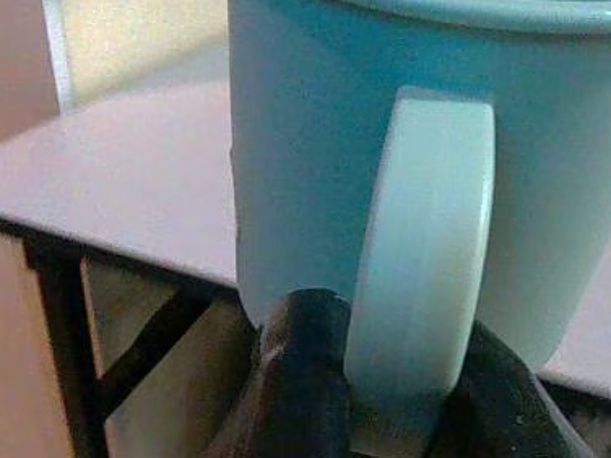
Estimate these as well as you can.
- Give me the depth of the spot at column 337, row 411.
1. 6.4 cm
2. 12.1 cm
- 1.
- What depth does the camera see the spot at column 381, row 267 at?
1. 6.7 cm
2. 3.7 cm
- 1.
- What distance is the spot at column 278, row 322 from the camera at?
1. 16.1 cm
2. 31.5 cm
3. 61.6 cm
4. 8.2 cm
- 4.
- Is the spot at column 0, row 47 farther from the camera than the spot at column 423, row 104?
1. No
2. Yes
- 2.
